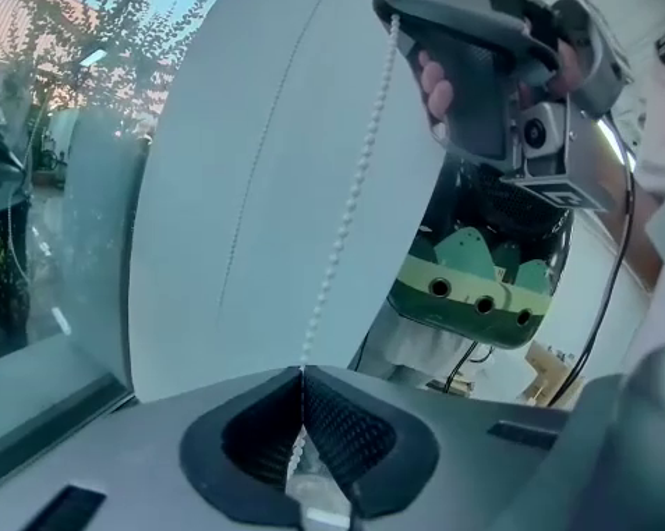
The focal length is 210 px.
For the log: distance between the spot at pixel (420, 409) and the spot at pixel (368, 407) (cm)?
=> Somewhere around 2 centimeters.
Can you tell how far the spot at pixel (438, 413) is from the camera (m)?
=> That's 0.06 meters.
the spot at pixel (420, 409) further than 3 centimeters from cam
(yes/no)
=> Yes.
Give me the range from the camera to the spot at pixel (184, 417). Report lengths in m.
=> That's 0.05 meters.
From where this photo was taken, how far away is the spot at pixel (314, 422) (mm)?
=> 89 millimeters or so.
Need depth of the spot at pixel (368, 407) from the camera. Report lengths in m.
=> About 0.07 meters.
